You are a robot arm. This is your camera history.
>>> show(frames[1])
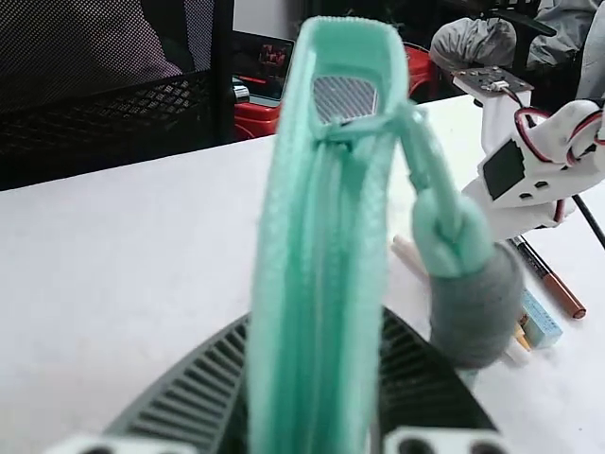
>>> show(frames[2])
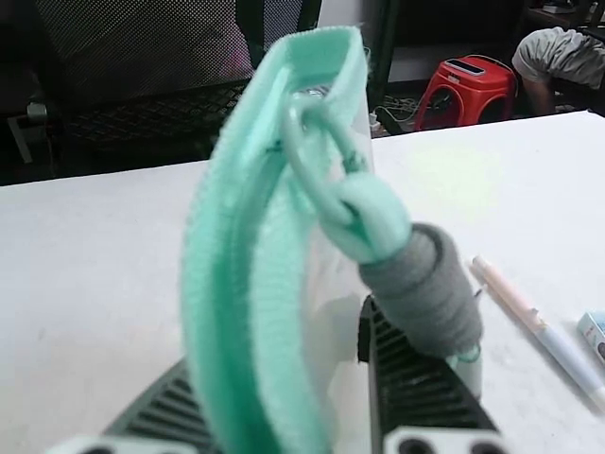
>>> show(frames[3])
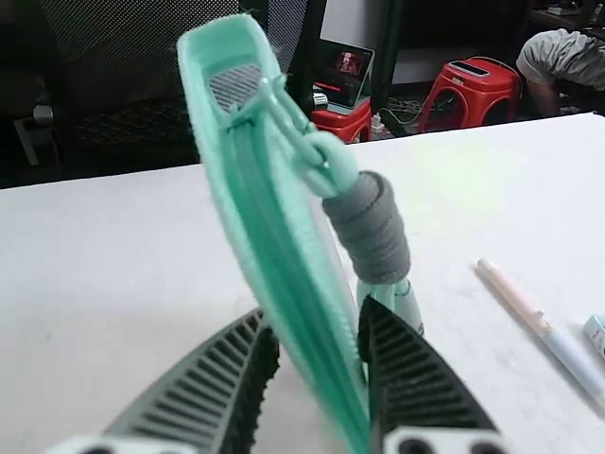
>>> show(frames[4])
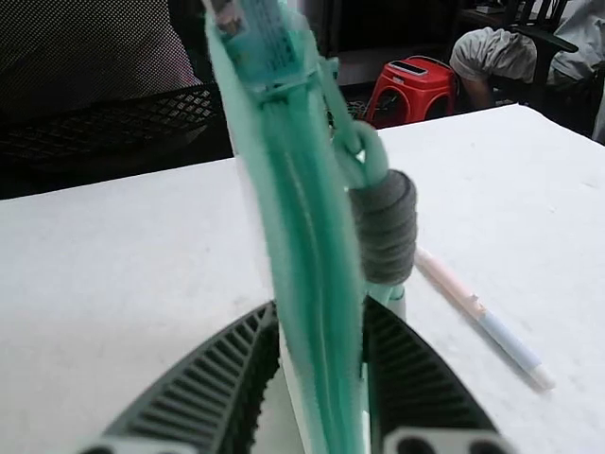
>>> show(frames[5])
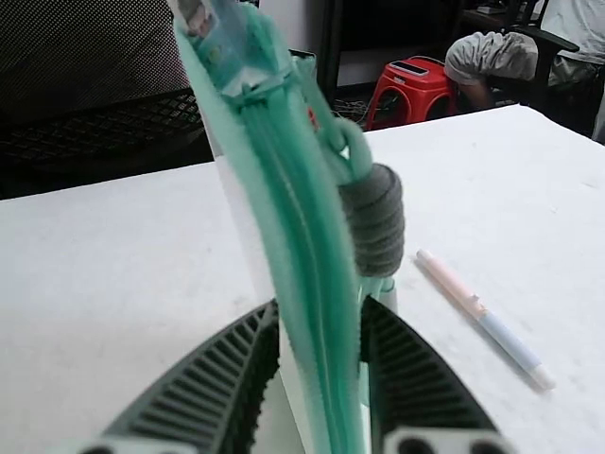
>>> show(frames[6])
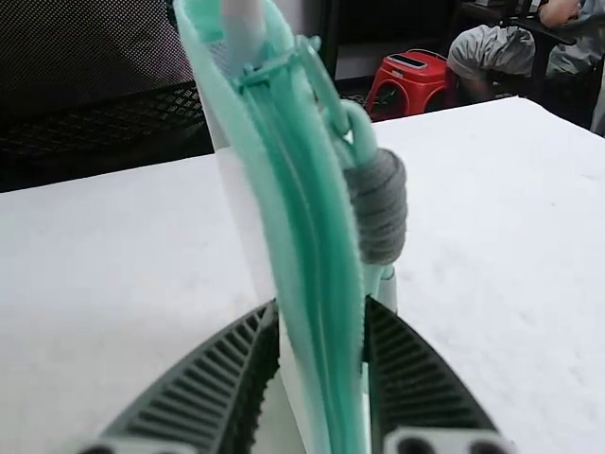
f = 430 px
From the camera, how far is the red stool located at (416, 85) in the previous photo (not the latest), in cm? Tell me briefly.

About 191.9 cm.

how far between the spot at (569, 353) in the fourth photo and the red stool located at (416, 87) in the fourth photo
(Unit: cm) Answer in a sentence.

That's roughly 178.1 cm.

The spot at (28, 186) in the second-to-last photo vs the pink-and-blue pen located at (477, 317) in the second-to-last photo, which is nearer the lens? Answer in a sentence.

The pink-and-blue pen located at (477, 317) in the second-to-last photo is closer to the camera.

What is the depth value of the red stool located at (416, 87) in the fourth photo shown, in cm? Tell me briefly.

Maybe 191.4 cm.

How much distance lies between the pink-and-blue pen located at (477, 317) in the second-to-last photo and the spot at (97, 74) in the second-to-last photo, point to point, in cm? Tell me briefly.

roughly 59.0 cm

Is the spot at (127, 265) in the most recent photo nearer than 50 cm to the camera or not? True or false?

True

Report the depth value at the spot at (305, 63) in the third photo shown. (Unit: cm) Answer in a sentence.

I'd say 73.8 cm.

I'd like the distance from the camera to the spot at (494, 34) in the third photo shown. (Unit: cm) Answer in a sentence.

Its depth is about 216.6 cm.

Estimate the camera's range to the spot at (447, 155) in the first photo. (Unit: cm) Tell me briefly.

52.6 cm.

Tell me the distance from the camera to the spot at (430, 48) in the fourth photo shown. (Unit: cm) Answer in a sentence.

I'd say 225.6 cm.

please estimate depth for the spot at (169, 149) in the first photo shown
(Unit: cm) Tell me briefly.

Somewhere near 74.8 cm.

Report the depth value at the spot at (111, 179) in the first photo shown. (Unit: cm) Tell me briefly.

About 45.5 cm from the camera.

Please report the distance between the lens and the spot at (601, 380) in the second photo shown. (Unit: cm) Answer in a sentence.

It's about 28.7 cm away.

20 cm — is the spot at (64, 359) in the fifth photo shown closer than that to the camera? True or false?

False

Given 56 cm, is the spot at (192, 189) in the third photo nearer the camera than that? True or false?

True

